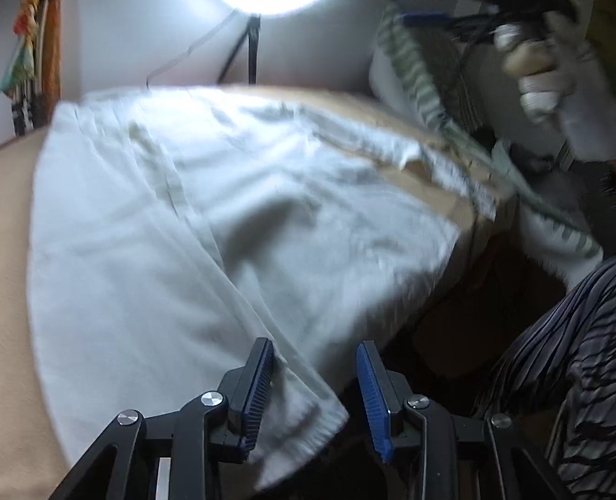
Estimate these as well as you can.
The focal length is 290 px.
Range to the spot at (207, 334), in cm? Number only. 12.5
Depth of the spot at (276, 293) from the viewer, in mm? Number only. 158
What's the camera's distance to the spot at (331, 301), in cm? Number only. 16.6
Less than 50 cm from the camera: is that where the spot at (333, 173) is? Yes.
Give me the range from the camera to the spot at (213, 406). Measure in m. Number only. 0.069
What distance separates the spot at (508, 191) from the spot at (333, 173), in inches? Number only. 17.7
